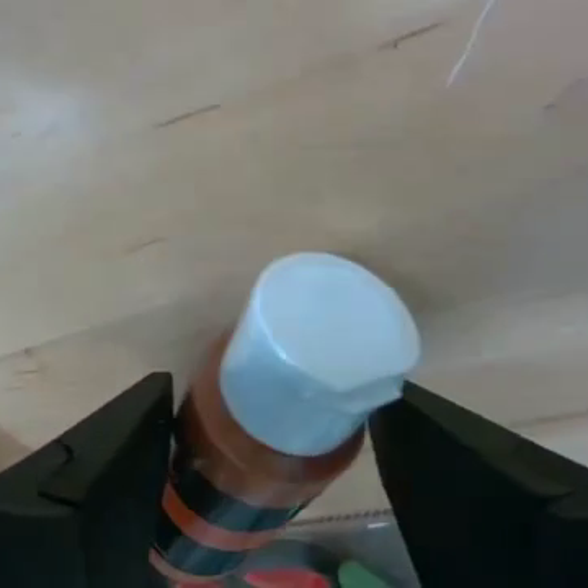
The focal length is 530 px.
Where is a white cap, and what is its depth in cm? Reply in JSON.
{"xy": [324, 345], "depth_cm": 7.7}
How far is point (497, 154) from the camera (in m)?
0.077
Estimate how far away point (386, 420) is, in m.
0.096
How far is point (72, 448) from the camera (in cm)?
7.1
